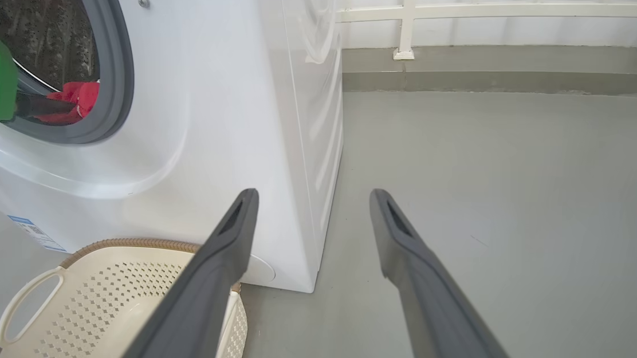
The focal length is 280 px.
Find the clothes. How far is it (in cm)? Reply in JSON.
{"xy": [78, 97], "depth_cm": 35.0}
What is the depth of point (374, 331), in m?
0.426
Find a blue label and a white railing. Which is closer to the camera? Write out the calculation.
Blue label: pixel (32, 231), depth ≈ 53.7 cm
White railing: pixel (408, 8), depth ≈ 95.3 cm
Comparison: 53.7 < 95.3
Closer: blue label
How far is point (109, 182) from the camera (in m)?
0.385
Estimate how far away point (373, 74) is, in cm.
98.7
